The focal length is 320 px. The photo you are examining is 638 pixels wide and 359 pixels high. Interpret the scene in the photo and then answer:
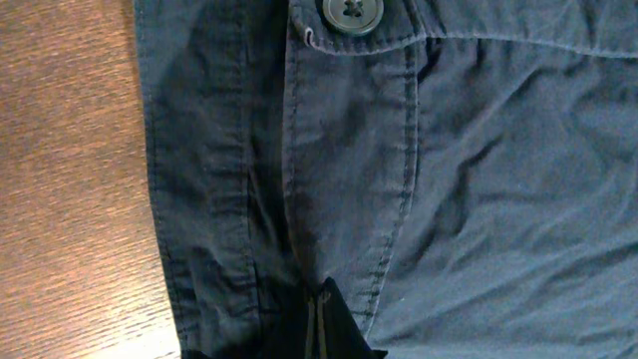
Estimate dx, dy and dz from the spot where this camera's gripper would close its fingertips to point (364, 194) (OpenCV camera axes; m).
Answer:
(0.020, -0.027, 0.044)

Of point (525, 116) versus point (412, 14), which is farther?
point (525, 116)

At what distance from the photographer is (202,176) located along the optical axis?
0.132m

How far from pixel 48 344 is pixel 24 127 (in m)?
0.098

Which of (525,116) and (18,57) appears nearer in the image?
(18,57)

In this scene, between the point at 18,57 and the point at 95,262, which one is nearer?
the point at 18,57

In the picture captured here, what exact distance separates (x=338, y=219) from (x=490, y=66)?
95mm

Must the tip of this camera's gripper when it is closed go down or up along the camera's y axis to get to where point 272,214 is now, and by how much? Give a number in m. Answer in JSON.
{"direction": "up", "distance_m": 0.019}

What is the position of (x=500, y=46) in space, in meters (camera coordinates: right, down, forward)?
(0.079, -0.059, 0.140)

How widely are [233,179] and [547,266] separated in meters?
0.165

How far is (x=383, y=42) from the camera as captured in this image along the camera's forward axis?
130mm

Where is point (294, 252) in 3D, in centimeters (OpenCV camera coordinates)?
(-1.1, 3.0, 13.5)

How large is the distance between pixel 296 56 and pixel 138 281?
121mm

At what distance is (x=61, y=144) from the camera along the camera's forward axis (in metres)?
0.128

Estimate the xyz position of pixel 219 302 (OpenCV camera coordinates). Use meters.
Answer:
(-0.044, 0.053, 0.140)

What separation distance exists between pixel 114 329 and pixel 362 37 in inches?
6.70

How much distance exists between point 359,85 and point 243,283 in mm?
96

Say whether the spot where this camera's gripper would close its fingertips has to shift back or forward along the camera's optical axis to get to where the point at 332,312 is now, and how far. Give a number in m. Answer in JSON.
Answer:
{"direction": "back", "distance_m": 0.024}

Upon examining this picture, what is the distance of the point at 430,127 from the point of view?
14.2 cm

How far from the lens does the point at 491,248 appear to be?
0.523 ft

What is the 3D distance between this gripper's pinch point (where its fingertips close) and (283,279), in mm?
46

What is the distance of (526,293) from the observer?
170 millimetres

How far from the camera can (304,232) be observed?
13.4 cm

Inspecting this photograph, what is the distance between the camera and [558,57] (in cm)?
14.7

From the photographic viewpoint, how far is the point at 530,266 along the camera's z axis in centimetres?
16.6
